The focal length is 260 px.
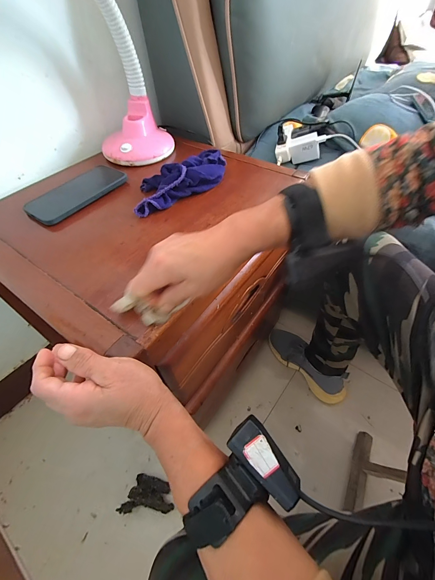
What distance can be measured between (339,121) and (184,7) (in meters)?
0.356

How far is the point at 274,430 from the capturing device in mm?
662

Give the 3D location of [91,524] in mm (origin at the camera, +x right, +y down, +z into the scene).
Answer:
(-273, 507, 572)

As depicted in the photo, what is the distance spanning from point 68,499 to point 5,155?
0.726 metres

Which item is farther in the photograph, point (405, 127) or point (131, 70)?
point (405, 127)

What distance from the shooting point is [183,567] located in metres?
0.229

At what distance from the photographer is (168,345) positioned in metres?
0.313

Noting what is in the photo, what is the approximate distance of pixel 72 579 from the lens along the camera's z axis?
52.4cm

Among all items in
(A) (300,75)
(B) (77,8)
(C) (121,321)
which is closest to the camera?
(C) (121,321)

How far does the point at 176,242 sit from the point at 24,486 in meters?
0.741

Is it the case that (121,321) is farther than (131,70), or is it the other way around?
(131,70)

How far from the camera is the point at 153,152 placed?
0.524 metres

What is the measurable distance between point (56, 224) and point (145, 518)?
62.9cm

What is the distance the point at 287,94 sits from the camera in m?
0.653

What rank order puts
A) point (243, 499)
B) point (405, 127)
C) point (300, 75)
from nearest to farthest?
point (243, 499) < point (405, 127) < point (300, 75)

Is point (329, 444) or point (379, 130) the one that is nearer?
point (379, 130)

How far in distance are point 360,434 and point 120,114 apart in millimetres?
932

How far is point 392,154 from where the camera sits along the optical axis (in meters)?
0.230

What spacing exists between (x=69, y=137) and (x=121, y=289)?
16.59 inches

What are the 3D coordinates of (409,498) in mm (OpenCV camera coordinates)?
(201, 218, 277)

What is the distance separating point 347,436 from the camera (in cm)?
65.7

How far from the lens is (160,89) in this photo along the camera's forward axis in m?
0.624

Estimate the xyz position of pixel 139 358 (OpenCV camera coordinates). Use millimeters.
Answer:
(-79, 70, 269)
